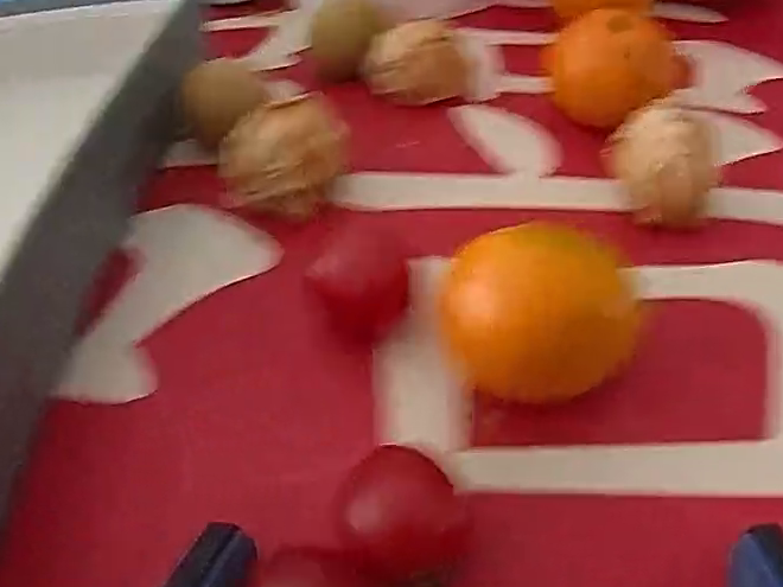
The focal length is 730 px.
Prompt: Which side of centre would the orange at (540, 313) appear on in a copy of this photo wrongly mirrored left-to-right once, left or right?
Response: left

Prompt: If you stood in front of the camera facing into its lens, which hand would be on the side of the orange at (540, 313): right or left?
Response: left

